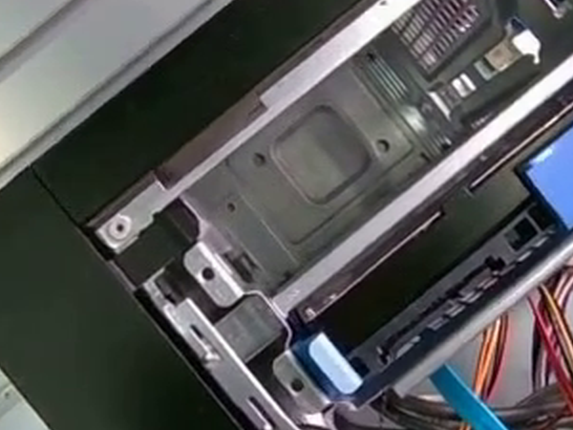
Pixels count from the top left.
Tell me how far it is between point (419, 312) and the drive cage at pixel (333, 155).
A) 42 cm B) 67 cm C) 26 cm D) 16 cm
D)

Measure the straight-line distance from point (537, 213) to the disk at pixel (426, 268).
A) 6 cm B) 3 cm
B)

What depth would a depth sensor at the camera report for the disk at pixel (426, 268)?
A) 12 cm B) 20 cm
B)

